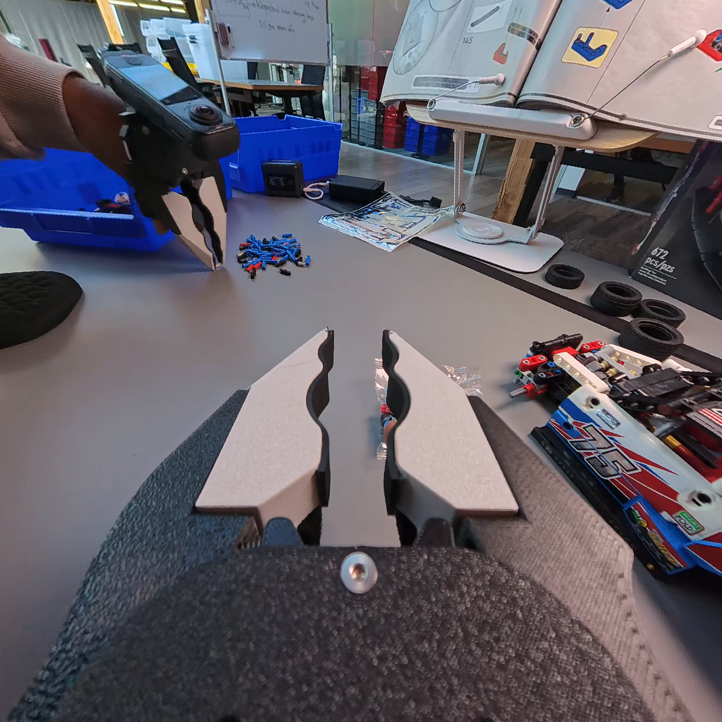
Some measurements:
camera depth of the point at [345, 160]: 405.6 centimetres
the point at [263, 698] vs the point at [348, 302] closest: the point at [263, 698]
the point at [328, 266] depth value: 41.4 centimetres
